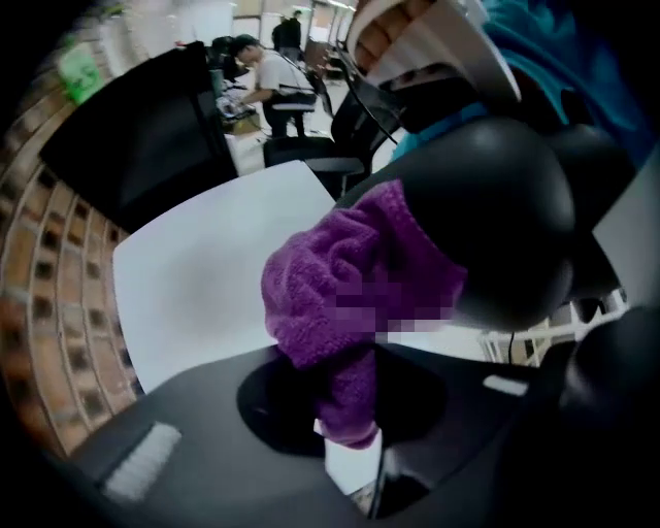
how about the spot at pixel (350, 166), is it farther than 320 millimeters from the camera Yes.
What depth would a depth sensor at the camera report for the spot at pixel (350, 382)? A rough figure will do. Approximately 78 millimeters.
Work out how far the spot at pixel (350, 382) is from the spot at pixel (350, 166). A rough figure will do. Approximately 516 millimeters.
